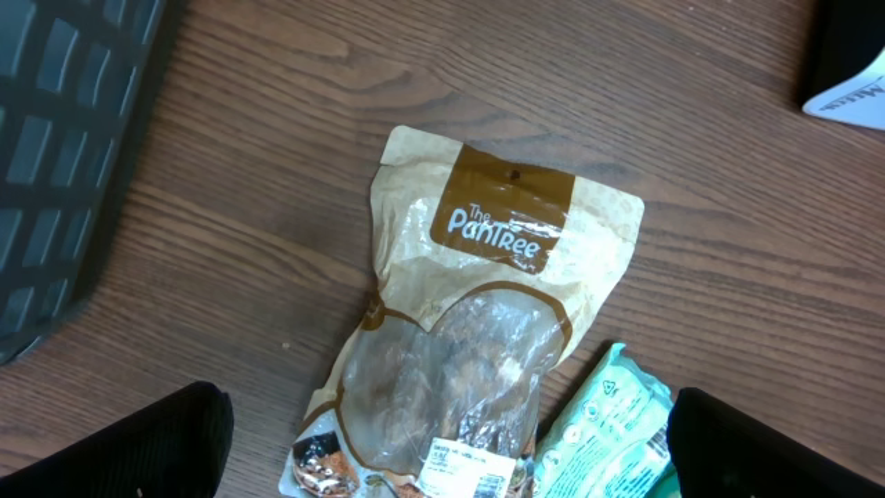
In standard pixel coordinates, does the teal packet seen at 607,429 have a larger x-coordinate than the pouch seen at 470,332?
yes
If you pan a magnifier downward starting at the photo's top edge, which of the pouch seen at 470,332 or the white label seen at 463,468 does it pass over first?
the pouch
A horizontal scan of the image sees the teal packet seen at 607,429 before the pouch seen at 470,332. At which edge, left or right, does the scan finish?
left
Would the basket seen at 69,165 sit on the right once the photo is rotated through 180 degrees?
yes
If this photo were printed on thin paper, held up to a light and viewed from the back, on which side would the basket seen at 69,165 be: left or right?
right
